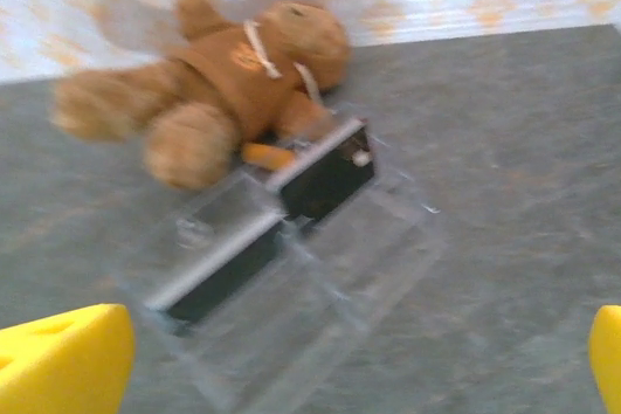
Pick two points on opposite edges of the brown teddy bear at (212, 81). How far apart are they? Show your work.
True size ≈ 27.7 cm
Opposite edges: (87, 138), (340, 23)
Size in pixels = √((340 - 87)² + (138 - 23)²) = 278 px
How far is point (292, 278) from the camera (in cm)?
35.4
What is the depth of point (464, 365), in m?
0.297
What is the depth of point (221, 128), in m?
0.370
